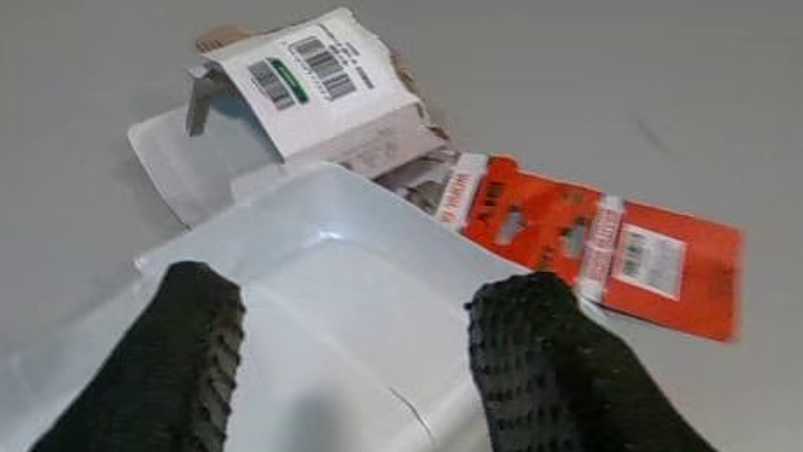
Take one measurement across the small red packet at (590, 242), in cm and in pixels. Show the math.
Physical span ~ 9.9 cm
Opposite edges: (446, 198), (736, 288)
Apparent span = sqrt((736 - 446)**2 + (288 - 198)**2) = 304 px
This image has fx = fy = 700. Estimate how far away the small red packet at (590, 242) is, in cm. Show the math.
Distance = focal length * physical span / apparent span = 700 * 9.9 / 304 = 22.8 cm
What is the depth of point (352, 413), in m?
0.158
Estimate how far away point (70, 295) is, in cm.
23.9
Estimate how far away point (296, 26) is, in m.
0.273
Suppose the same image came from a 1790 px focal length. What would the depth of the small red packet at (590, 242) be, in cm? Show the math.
Distance = focal length * physical span / apparent span = 1790 * 9.9 / 304 = 58.3 cm
